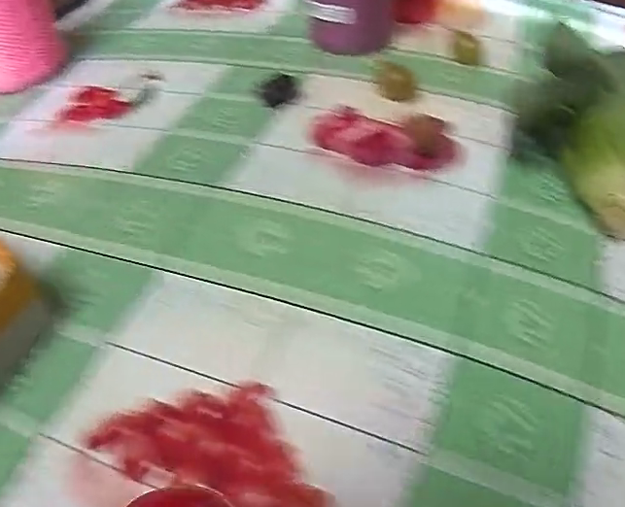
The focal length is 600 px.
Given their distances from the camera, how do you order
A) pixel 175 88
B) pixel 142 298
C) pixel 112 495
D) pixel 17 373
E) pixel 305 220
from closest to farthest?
pixel 112 495
pixel 17 373
pixel 142 298
pixel 305 220
pixel 175 88

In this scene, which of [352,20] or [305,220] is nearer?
[305,220]

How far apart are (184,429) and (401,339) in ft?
0.30

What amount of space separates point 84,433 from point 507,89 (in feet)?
1.11

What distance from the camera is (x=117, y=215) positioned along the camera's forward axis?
299mm

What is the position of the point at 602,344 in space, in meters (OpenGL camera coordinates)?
(0.125, -0.031, -0.233)

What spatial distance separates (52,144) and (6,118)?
0.08m

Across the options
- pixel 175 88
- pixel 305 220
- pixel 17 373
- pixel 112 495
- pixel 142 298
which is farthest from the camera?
pixel 175 88

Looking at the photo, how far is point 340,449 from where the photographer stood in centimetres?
20.0

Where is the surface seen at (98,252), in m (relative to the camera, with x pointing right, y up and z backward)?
(-0.103, 0.003, -0.279)

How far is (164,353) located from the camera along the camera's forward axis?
0.23 meters

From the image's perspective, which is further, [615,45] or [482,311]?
[615,45]

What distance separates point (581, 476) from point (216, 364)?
146 millimetres

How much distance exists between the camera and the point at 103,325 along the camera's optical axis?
9.62 inches

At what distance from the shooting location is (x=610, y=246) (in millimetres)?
276

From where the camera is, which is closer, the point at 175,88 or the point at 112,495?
the point at 112,495

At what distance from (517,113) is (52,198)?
267 mm

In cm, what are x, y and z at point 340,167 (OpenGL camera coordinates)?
(1.6, 4.6, -31.8)

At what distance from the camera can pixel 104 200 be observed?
1.012ft

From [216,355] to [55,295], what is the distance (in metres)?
0.09

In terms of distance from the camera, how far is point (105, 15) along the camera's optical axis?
0.54 m

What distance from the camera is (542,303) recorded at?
0.813 ft

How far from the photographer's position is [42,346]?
9.39 inches
